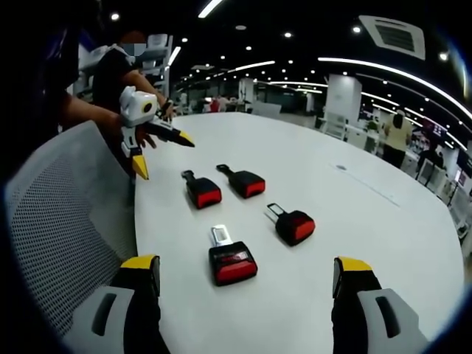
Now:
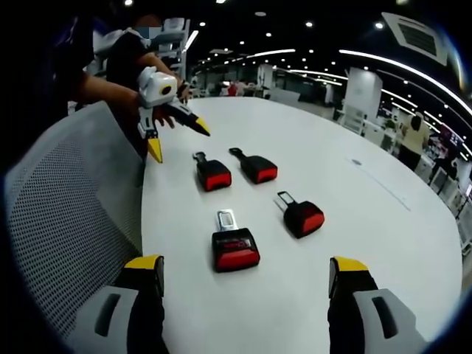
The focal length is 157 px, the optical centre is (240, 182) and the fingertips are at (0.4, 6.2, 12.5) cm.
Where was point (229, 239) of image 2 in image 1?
[226, 253]
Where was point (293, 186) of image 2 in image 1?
[282, 197]
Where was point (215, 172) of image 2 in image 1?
[205, 190]
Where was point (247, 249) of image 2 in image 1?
[244, 261]
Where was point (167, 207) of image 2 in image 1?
[160, 226]
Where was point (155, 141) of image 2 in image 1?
[140, 158]
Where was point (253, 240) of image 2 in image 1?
[249, 252]
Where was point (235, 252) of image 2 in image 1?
[233, 265]
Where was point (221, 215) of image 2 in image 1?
[215, 231]
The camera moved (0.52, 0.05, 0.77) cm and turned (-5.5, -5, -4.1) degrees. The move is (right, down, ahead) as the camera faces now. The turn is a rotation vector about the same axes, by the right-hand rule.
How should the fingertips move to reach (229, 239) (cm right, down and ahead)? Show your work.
Same point in image 1: (226, 253)
Lens distortion: small
Without the rotation = (226, 253) rotated by (5.5, 5, 4.1) degrees = (236, 235)
Shift in x = 236 - 229 = 7 px, too small to triangulate
Depth by eye ≈ 16.9 cm
Right of the camera ≈ -1.2 cm
Down from the camera ≈ 6.4 cm
From the fingertips = (right, down, depth) - fingertips = (-1.2, 6.4, 16.9) - (0.4, 6.2, 12.5) = (-1.6, 0.2, 4.4) cm
If I closed now, would that point be between the fingertips? no
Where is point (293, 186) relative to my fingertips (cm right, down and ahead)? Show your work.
Same point in image 1: (282, 197)
Lens distortion: small
Without the rotation = (282, 197) rotated by (5.5, 5, 4.1) degrees = (296, 186)
Shift in x = 296 - 293 = 3 px, too small to triangulate
Depth by eye ≈ 30.1 cm
Right of the camera ≈ 10.7 cm
Down from the camera ≈ 0.8 cm
From the fingertips = (right, down, depth) - fingertips = (10.7, 0.8, 30.1) - (0.4, 6.2, 12.5) = (10.3, -5.4, 17.6) cm
If I closed now, would that point be between the fingertips? no
